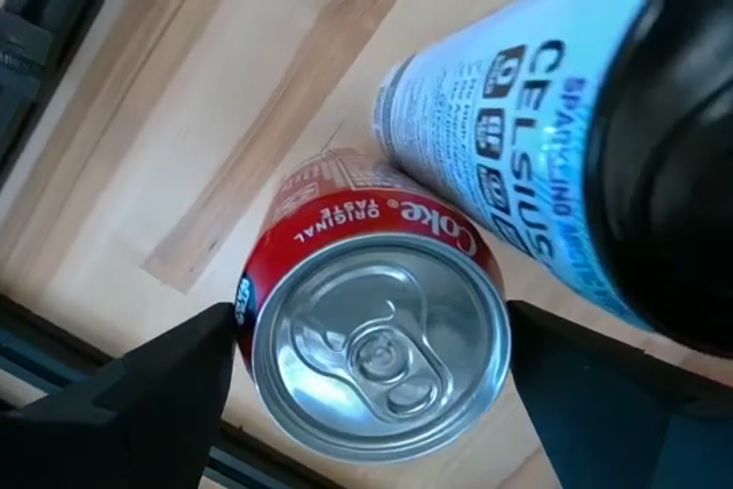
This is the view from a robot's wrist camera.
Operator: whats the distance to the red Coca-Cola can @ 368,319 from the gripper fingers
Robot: approximately 21mm
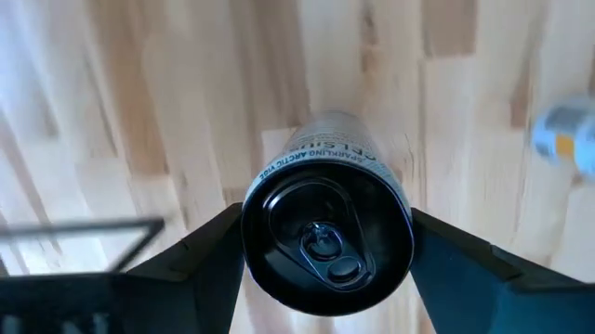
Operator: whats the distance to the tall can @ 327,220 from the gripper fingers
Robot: approximately 19mm
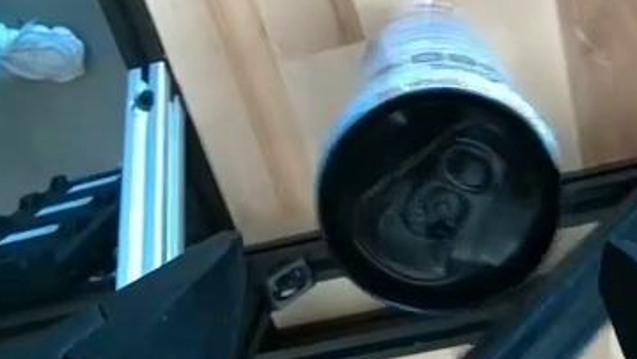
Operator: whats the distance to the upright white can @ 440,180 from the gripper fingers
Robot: approximately 22mm
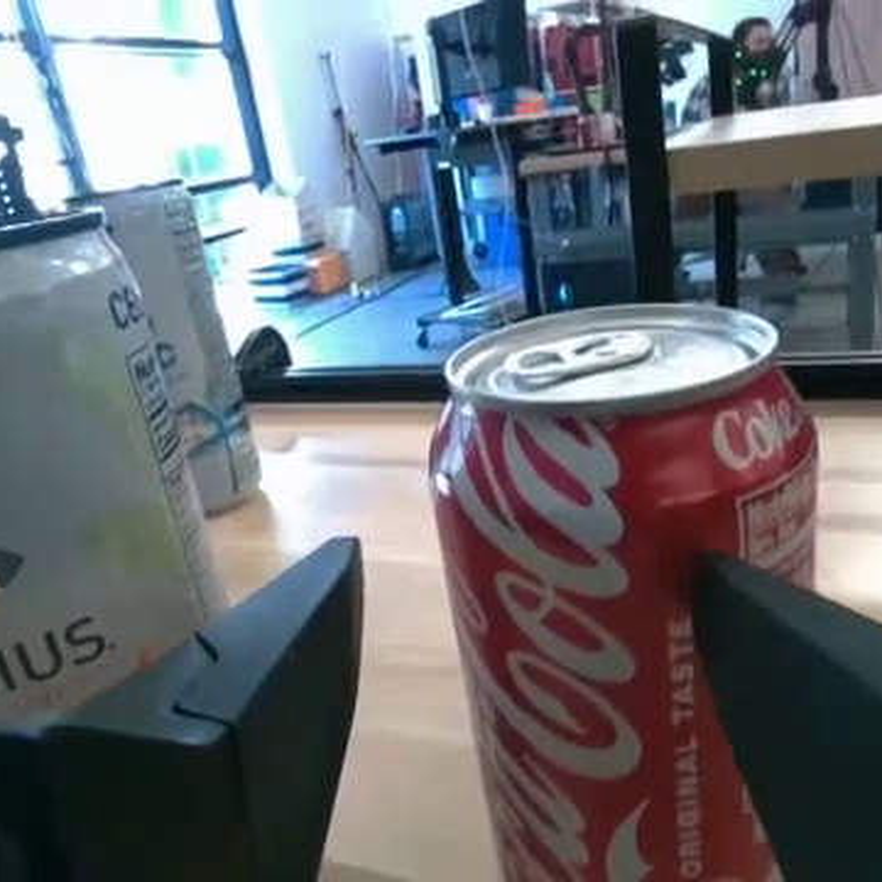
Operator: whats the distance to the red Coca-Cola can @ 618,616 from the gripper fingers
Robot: approximately 11mm
